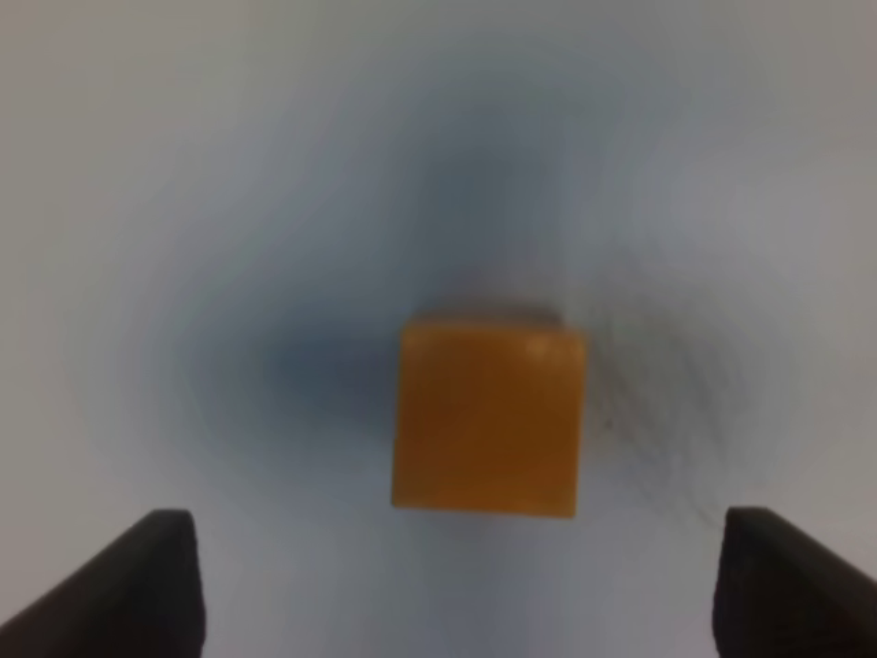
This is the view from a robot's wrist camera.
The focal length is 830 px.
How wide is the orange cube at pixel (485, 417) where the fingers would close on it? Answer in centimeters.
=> Close to 4.3 centimeters.
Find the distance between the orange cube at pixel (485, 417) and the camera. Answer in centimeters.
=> Its depth is about 19.3 centimeters.
